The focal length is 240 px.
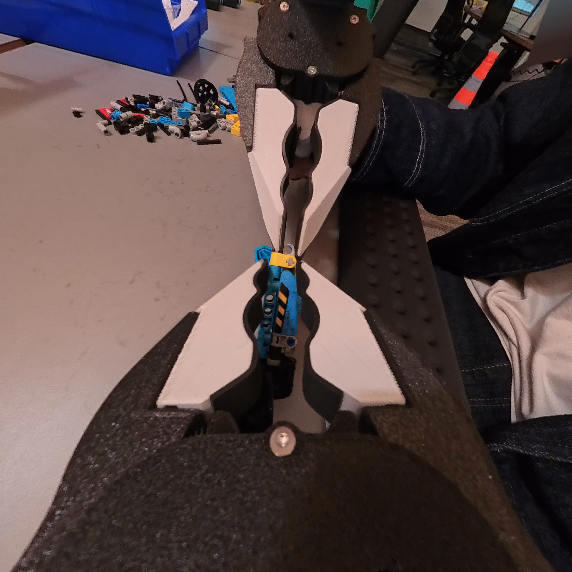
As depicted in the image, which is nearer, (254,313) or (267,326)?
(254,313)

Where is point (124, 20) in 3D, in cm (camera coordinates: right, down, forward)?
(-22.9, -37.7, 34.1)

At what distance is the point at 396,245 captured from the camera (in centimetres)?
24.6

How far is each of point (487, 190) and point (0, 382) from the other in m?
0.496

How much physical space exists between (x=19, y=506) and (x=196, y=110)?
0.418 metres

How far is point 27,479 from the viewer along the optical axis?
0.122 meters

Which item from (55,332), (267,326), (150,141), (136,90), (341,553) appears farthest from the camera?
(136,90)

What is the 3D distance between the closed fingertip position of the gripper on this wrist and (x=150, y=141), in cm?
26.8

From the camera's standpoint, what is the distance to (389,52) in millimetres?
3645

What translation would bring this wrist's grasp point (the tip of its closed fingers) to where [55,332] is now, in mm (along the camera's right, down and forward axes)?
(-155, 46, 8)

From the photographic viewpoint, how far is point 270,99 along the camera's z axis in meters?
0.148

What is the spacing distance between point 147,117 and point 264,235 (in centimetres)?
24.0

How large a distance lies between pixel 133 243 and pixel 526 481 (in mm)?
388

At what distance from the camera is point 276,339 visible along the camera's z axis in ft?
0.438

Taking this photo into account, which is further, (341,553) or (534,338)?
(534,338)

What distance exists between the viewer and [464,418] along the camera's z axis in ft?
0.197

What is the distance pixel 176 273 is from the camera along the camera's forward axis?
0.667 feet

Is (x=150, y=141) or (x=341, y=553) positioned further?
(x=150, y=141)

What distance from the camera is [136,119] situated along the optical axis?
11.95 inches

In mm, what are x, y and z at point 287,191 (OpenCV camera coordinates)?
(2, -116, 294)

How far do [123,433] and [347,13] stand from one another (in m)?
0.236

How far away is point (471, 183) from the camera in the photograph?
0.308 metres

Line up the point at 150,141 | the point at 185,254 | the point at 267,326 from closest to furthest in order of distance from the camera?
the point at 267,326
the point at 185,254
the point at 150,141

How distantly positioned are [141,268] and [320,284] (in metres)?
0.163

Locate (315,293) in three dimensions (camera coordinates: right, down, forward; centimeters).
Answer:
(1.3, 0.3, 10.5)

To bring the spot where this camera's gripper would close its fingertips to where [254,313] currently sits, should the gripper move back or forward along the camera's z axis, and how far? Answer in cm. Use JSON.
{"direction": "back", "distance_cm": 5.1}

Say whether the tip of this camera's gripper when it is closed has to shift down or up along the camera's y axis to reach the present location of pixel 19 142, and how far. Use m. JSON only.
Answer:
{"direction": "up", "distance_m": 0.135}
